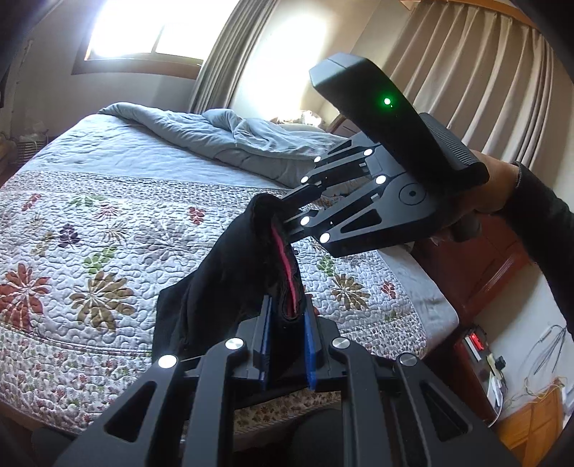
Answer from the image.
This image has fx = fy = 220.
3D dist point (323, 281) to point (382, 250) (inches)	17.3
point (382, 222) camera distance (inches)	4.7
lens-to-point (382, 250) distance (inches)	35.1
